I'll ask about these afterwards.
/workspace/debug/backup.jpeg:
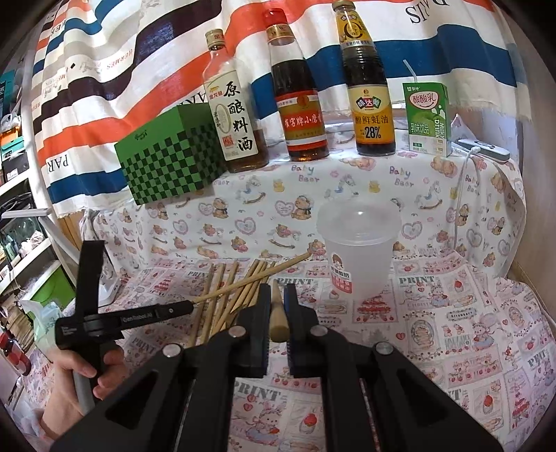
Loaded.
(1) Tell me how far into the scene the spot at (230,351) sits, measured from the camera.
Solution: 6.7 cm
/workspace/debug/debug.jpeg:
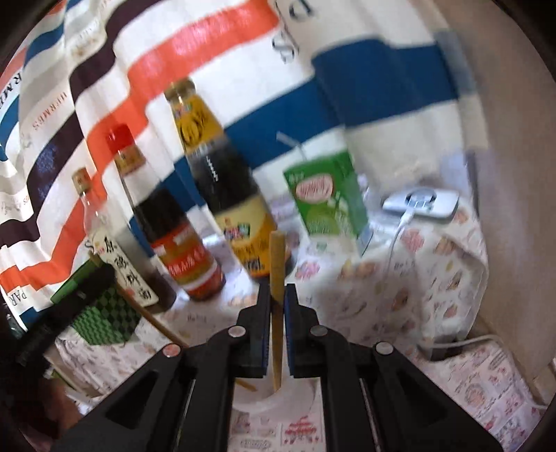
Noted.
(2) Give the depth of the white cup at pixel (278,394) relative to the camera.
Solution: 15.6 cm
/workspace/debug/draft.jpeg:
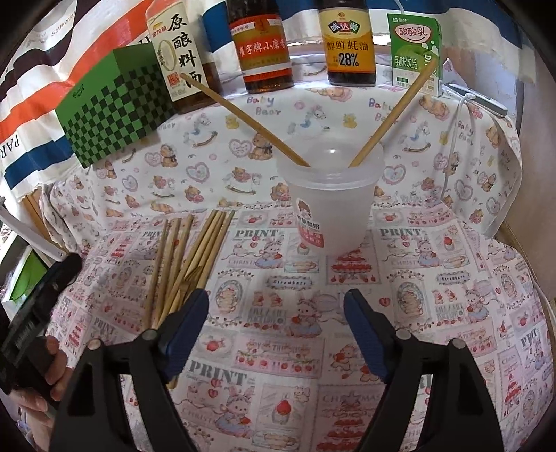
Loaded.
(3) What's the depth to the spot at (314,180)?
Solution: 14.9 cm
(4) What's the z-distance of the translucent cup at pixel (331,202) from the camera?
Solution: 15.9 cm
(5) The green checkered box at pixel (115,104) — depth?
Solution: 16.6 cm
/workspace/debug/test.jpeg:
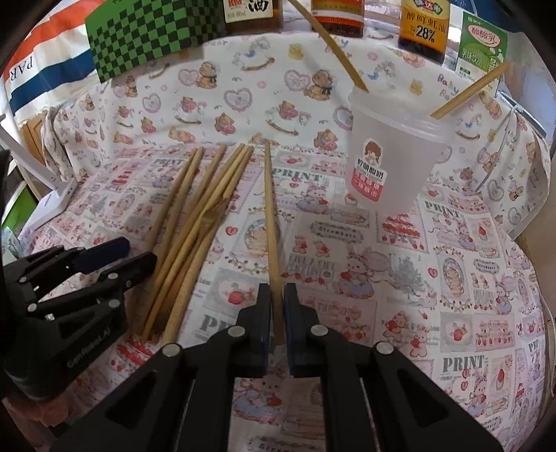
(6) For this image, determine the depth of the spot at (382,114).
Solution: 11.3 cm
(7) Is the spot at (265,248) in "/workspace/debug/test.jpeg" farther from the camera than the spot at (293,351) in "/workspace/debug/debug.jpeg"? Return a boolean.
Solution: true
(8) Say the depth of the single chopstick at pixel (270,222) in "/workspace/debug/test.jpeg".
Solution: 17.1 cm
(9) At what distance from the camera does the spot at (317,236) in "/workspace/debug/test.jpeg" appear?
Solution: 16.8 cm
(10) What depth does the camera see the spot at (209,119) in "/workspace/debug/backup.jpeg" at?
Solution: 30.3 cm
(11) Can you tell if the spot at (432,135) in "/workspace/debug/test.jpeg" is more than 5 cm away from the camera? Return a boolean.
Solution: true
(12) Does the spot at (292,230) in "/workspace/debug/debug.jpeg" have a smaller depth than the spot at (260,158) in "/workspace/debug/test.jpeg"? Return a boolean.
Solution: false
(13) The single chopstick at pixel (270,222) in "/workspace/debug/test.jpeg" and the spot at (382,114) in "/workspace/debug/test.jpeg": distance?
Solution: 11.8 cm
